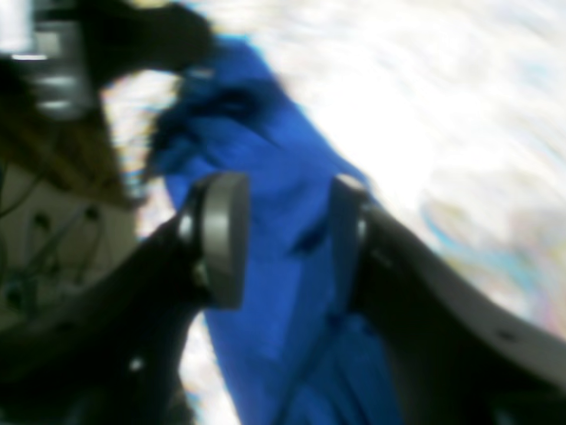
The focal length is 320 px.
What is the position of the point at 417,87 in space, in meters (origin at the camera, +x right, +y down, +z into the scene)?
(0.101, -0.094, 0.243)

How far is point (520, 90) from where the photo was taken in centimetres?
21.4

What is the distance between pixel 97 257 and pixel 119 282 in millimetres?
1497

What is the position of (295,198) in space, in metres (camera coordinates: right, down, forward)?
(0.011, -0.012, 0.269)

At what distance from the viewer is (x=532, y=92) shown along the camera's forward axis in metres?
0.21

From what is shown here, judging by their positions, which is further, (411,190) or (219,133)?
(219,133)

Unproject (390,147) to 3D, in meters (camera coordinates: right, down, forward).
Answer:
(0.081, -0.049, 0.242)

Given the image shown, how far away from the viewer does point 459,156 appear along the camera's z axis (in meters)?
0.22

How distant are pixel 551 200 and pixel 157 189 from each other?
1.062 ft

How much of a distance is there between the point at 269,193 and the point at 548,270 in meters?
0.20

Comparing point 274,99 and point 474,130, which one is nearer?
point 474,130

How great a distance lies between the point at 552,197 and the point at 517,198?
0.02 m

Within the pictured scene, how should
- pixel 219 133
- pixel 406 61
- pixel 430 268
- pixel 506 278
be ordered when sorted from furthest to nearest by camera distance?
pixel 219 133 → pixel 406 61 → pixel 506 278 → pixel 430 268

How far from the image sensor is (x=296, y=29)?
29.8 cm

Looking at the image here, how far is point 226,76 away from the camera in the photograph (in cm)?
32.1

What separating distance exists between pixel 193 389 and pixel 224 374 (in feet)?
0.12

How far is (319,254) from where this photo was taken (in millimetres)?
255

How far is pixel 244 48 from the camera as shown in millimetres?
318

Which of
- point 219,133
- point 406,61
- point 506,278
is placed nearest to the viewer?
point 506,278

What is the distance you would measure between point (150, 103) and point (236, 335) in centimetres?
26.5

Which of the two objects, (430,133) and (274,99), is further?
(274,99)

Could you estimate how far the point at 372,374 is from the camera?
22.4cm

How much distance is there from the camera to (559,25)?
0.21m
